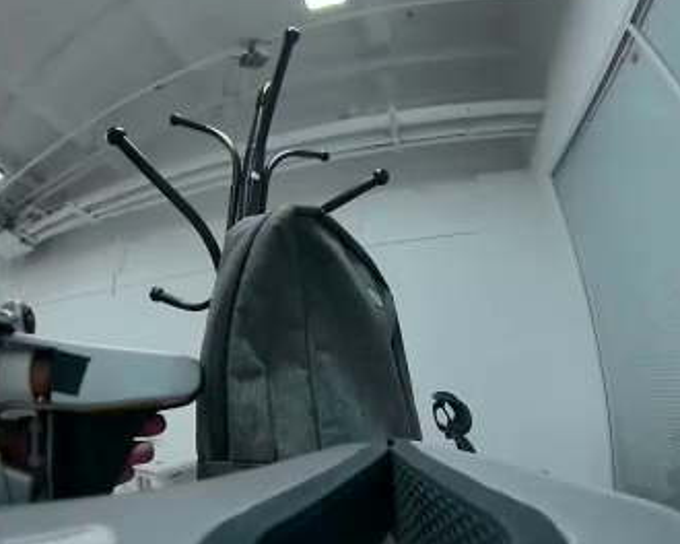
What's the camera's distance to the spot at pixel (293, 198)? About 2.35 m from the camera.
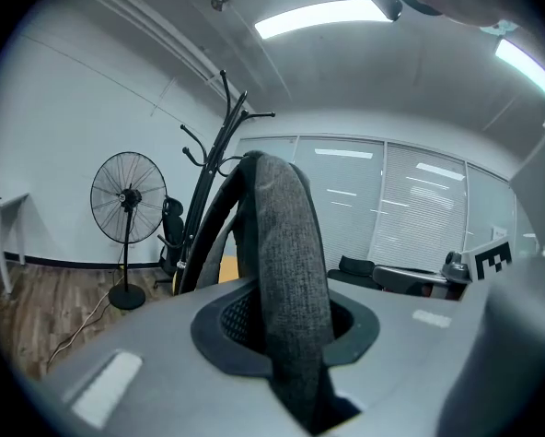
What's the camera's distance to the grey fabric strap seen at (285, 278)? About 0.07 m from the camera.
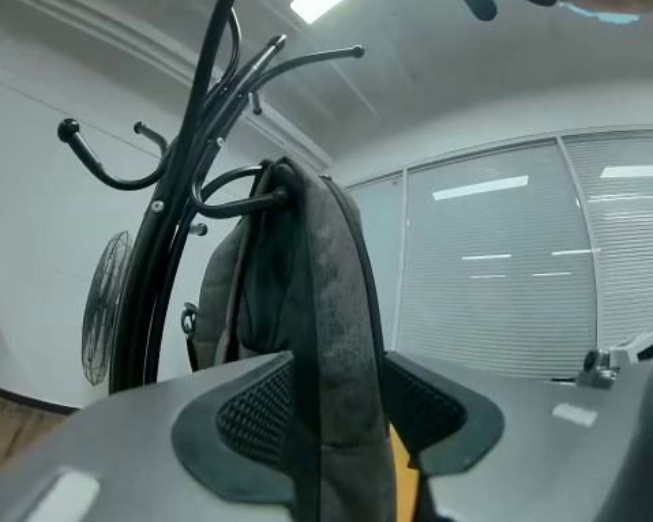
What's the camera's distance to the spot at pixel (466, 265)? About 0.96 m from the camera.
